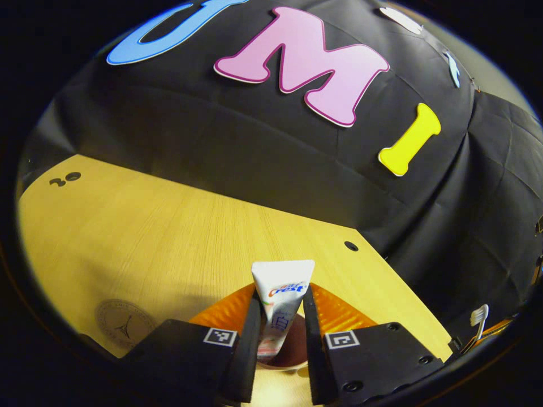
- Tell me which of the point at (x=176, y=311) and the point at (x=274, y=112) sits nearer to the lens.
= point at (x=176, y=311)
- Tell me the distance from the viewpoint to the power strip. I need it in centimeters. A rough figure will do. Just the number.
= not found
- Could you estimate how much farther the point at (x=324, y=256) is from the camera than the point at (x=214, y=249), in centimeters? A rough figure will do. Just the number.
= 11
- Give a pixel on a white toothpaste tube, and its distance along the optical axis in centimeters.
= (x=281, y=293), 11 centimetres
